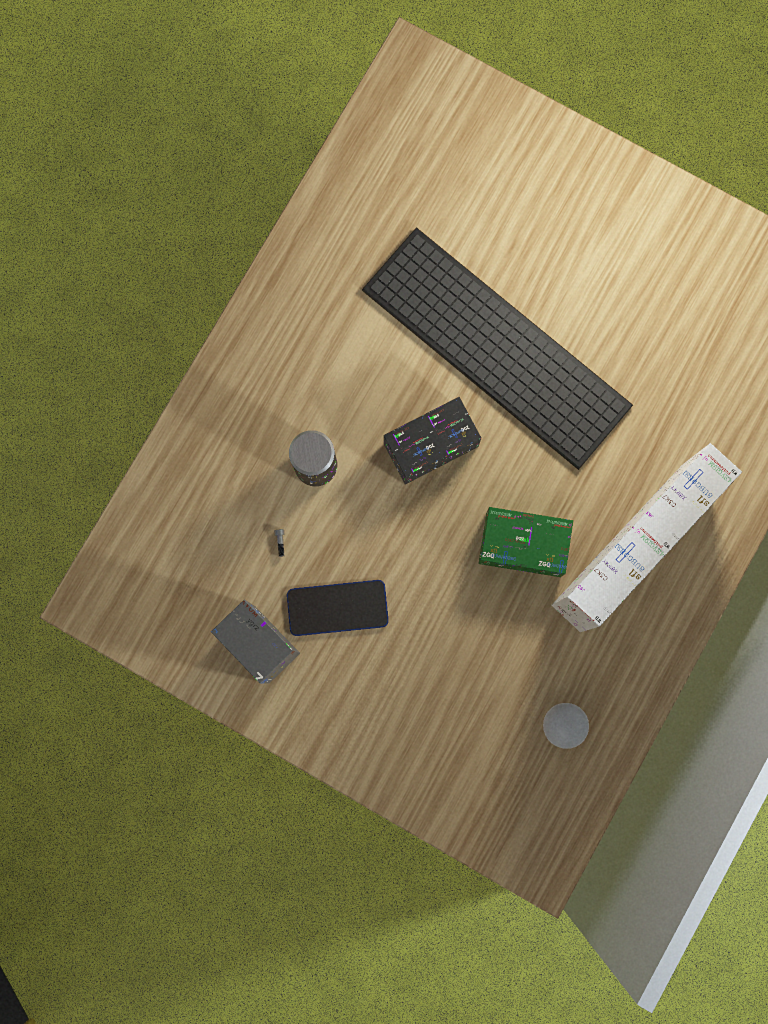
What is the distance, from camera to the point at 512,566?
209.2 cm

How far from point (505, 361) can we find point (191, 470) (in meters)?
0.508

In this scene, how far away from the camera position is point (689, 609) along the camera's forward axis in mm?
2131

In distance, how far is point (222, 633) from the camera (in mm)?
1973

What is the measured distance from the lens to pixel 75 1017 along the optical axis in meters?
2.875

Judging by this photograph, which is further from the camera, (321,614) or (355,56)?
(355,56)

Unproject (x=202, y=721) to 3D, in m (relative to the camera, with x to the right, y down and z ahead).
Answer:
(-0.378, 0.437, 2.947)

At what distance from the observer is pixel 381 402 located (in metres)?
2.173

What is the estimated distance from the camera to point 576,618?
80.27 inches

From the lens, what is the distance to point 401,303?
2.175 metres

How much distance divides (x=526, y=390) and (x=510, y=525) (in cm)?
22.0

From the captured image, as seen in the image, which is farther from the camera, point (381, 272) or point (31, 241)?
point (31, 241)

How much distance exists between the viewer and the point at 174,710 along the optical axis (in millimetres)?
2951

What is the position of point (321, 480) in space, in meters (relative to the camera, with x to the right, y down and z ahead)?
(-0.093, -0.047, 2.104)

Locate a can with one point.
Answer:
(313, 458)

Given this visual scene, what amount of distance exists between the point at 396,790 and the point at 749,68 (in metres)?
1.895

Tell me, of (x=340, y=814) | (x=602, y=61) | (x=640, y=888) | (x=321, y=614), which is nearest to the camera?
(x=640, y=888)

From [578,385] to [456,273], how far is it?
25.5 cm
